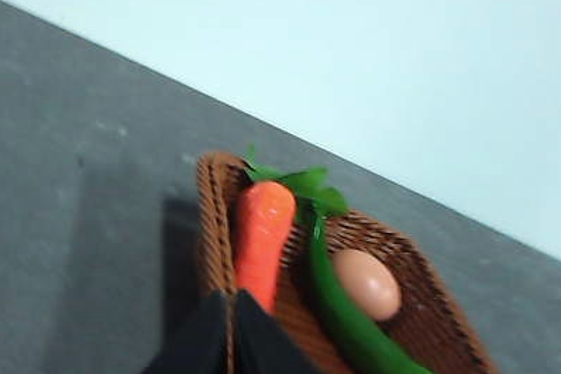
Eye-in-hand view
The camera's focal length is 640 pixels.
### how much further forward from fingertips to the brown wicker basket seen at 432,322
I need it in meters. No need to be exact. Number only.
0.27

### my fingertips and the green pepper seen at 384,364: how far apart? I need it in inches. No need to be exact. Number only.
12

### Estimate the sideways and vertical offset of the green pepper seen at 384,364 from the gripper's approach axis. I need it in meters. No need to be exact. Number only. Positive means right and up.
(+0.09, -0.18)

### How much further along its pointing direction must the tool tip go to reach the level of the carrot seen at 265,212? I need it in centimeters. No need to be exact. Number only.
27

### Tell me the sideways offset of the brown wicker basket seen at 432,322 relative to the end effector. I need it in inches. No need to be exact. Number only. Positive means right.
+5

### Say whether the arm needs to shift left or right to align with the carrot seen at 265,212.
right

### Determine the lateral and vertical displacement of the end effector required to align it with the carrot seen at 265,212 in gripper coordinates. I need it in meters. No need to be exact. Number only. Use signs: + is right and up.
(+0.02, -0.11)

